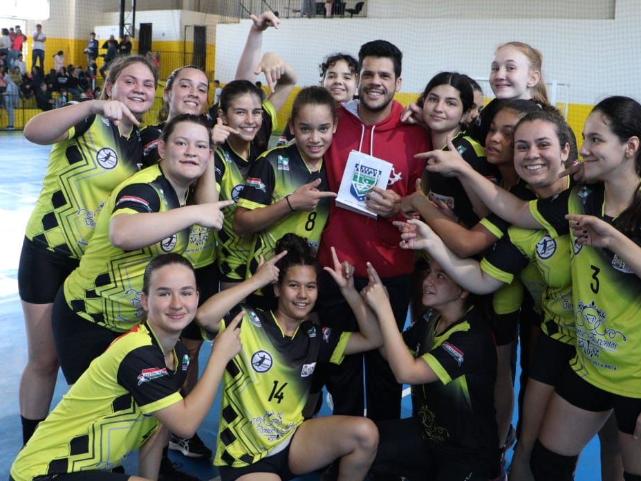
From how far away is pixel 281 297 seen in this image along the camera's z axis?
12.7ft

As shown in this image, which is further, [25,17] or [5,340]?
[25,17]

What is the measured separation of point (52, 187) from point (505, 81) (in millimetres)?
2517

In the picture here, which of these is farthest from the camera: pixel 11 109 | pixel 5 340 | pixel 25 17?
pixel 25 17

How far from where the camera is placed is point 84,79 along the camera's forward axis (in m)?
26.2

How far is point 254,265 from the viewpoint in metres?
4.18

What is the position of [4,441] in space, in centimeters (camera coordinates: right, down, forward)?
(-193, 123, 467)

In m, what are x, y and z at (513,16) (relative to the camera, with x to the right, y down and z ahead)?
(6.19, -7.19, 23.04)

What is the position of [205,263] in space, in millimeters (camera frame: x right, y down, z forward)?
(-651, 127, 4208)

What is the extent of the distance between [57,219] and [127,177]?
0.42 m

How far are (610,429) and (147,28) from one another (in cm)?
3197

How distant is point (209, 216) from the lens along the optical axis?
3442 mm

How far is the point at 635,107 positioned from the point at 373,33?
22.4 meters

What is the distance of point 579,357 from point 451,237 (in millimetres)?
820

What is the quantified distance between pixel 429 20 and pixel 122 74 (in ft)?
68.3

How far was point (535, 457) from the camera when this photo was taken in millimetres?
3281

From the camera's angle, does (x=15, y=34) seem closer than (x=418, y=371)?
No

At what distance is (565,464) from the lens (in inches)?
126

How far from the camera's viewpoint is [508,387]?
4.08 meters

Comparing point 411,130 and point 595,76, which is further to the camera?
point 595,76

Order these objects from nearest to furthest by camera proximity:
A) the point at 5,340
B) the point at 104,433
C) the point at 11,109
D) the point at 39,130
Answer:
the point at 104,433
the point at 39,130
the point at 5,340
the point at 11,109

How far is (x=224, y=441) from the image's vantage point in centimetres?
379

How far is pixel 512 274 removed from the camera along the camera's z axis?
138 inches
